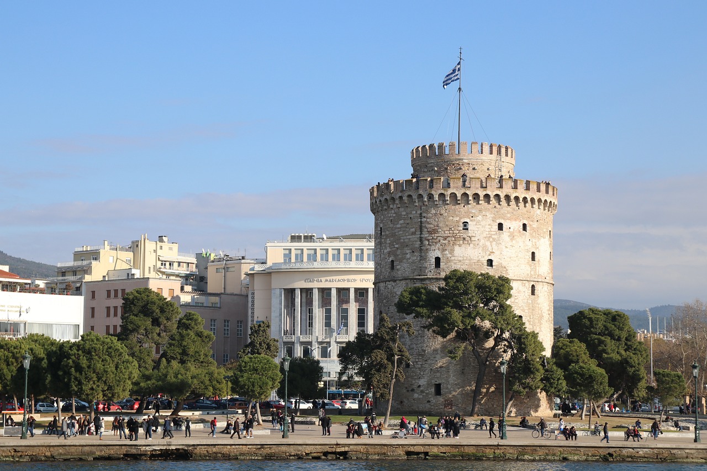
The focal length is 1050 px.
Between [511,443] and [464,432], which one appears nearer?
[511,443]

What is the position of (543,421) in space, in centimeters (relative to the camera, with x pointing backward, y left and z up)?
(-4725, -853, -835)

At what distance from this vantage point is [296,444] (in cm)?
4225

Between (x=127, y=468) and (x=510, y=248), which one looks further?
(x=510, y=248)

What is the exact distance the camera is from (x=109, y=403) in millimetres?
63219

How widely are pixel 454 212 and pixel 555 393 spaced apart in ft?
37.6

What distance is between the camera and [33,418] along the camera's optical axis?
149 feet

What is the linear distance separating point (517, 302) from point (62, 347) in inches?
989

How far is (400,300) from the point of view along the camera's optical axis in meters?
57.5

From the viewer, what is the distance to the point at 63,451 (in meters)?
40.8

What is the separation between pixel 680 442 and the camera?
4675 centimetres

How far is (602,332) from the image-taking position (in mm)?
67250

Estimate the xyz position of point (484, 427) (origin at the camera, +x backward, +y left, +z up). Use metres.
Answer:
(-52.69, -6.53, -9.58)

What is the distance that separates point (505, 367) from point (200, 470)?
16.1m

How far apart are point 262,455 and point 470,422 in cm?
1539

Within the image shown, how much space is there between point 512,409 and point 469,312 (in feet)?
23.3

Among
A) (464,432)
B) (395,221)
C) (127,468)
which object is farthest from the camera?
(395,221)

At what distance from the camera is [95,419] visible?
47438mm

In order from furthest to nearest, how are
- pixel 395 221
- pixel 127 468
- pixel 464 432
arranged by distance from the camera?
1. pixel 395 221
2. pixel 464 432
3. pixel 127 468

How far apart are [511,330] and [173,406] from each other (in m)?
27.8

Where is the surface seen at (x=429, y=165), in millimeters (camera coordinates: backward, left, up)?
(-62812, -4528, 4149)

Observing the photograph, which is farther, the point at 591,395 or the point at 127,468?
the point at 591,395

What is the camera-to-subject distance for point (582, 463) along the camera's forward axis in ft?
141
